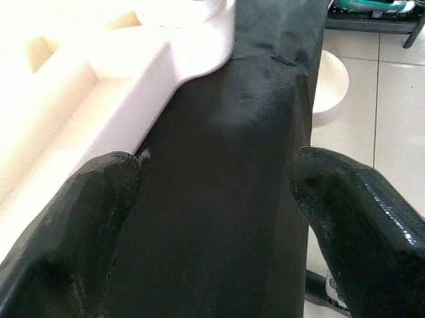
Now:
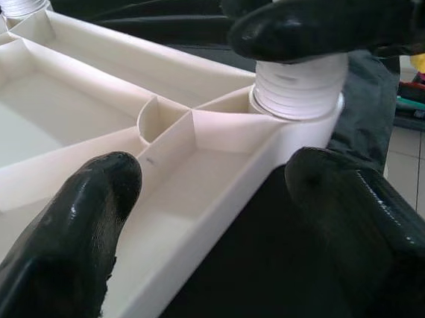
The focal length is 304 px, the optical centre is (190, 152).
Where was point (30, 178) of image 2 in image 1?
out of view
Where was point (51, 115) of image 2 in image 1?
out of view
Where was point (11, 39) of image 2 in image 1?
out of view
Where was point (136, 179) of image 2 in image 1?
on the gripper
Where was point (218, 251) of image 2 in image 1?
hidden
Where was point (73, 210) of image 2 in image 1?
on the gripper
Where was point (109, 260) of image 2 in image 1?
on the gripper
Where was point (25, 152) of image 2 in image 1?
out of view
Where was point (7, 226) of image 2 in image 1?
out of view
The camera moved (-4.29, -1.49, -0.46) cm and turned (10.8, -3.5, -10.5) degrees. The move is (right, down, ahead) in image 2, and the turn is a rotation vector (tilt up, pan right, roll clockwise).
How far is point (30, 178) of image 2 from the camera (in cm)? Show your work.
Match in image 1: out of view, so can't triangulate
Depth by eye ≈ 18.0 cm
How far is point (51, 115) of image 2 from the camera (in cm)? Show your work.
Match in image 1: out of view, so can't triangulate
Depth by eye ≈ 23.8 cm
